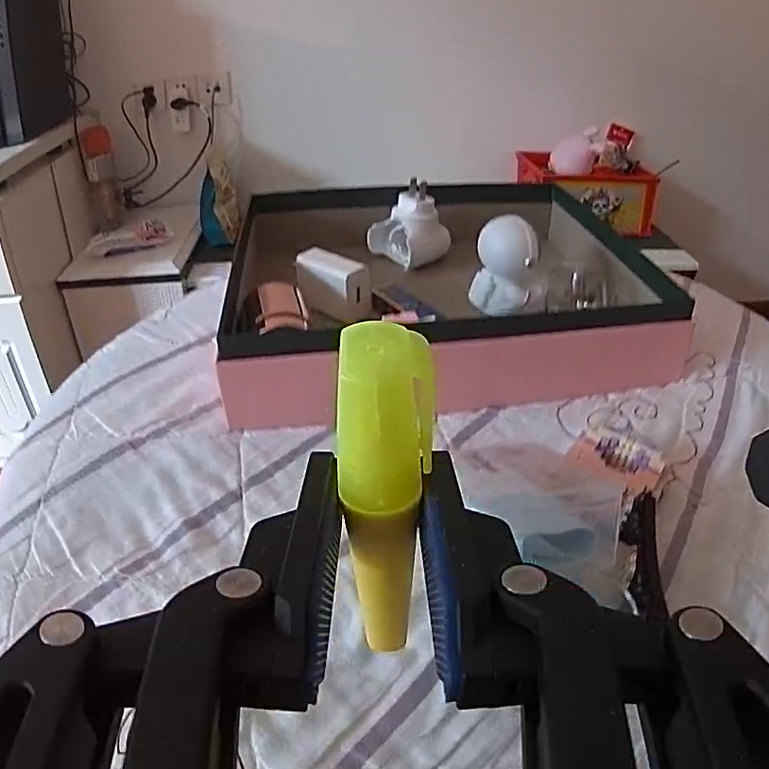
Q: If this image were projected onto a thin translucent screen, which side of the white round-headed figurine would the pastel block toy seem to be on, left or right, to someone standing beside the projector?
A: Right
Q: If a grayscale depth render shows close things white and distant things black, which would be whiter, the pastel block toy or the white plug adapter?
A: The pastel block toy
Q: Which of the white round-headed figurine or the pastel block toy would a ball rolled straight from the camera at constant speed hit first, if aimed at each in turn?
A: The pastel block toy
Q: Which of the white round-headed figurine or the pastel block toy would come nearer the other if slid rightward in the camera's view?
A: The white round-headed figurine
